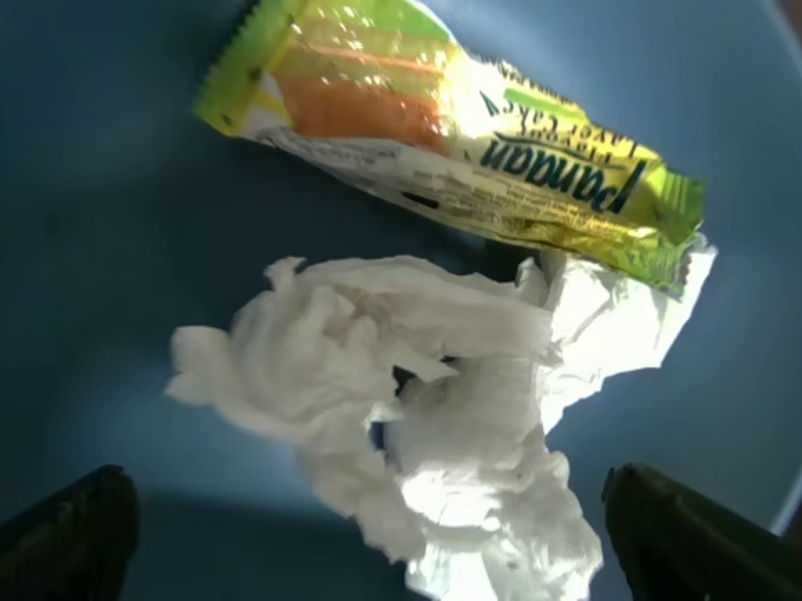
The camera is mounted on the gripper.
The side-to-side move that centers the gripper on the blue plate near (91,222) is 0.068 meters to the left.
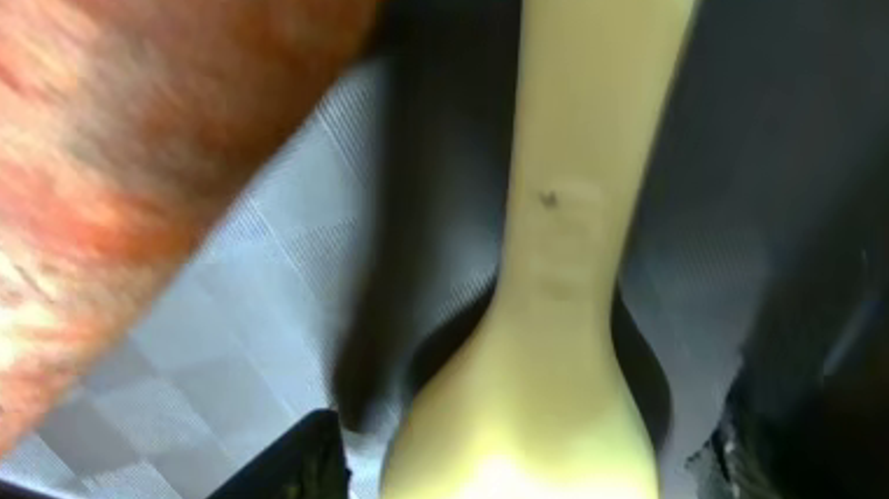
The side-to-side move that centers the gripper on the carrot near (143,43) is 0.024 meters to the left.
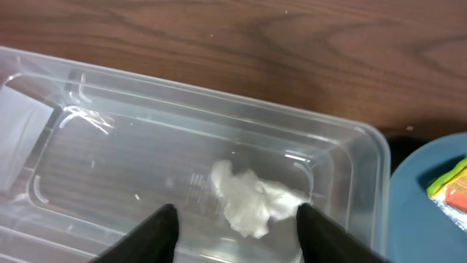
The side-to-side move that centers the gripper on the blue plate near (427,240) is 0.183 meters to the right.
